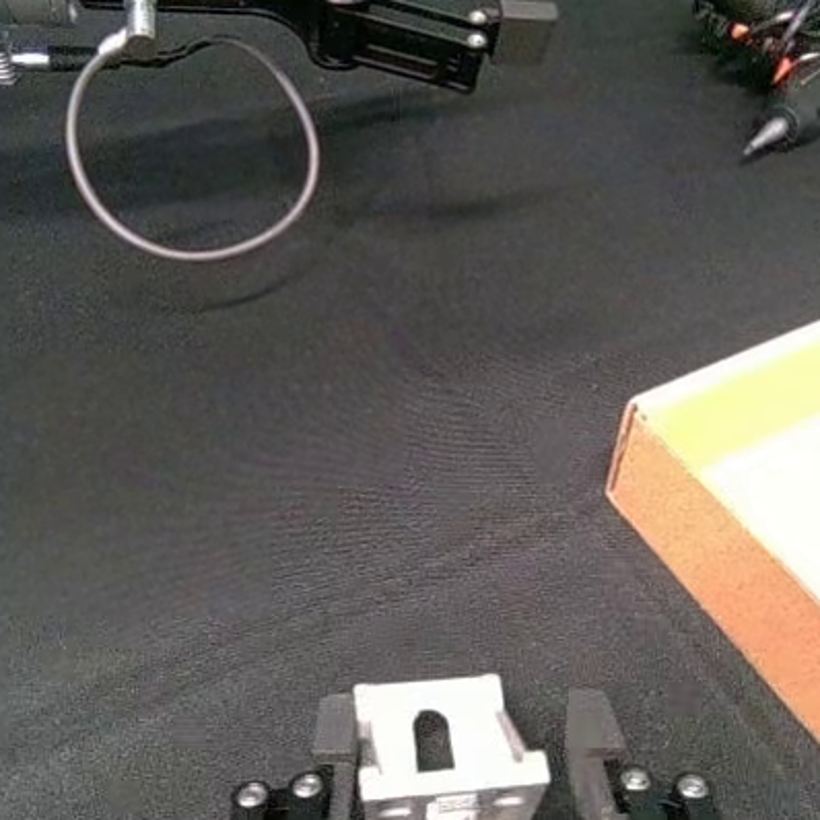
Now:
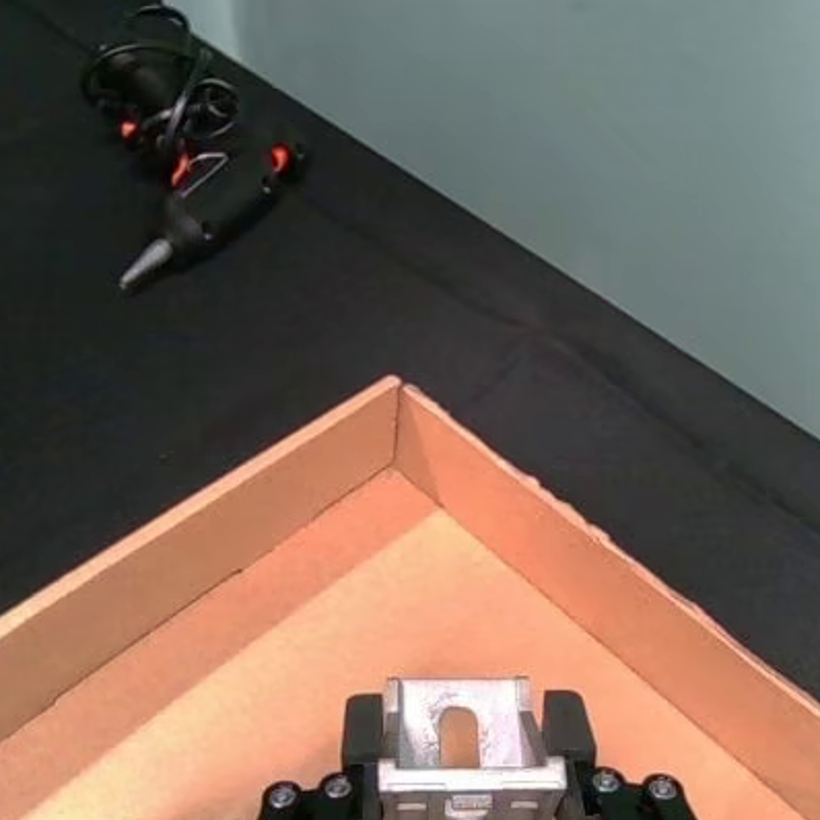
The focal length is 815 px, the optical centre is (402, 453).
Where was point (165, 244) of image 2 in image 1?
[784, 122]
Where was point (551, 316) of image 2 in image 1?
out of view
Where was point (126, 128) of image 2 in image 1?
[738, 30]
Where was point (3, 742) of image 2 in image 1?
[753, 443]
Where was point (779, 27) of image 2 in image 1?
out of view
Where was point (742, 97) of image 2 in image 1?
out of view
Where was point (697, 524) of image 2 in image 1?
out of view
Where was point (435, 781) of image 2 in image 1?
moved
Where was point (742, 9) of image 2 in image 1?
out of view
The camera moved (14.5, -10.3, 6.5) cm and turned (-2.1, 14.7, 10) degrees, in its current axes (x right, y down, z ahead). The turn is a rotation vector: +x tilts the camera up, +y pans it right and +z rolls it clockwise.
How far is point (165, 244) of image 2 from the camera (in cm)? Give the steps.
Match in image 1: (784, 122)
Lens distortion: small
Without the rotation = (784, 122) rotated by (2.1, -14.7, -10) degrees = (497, 71)
Shift in x = 497 − 165 = 332 px
Pixels from centre = 497 − 402 = 95 px
Depth = (focal length × move right − pixels from centre × move ahead) ÷ shift = (815 × 14.5 − 95 × 6.5) ÷ 332 = (11817.5 − 617.5) ÷ 332 = 11200 ÷ 332 = 33.7 cm
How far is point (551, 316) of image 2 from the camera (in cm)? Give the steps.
Match in image 1: out of view, so can't triangulate
Depth by eye ≈ 34.2 cm
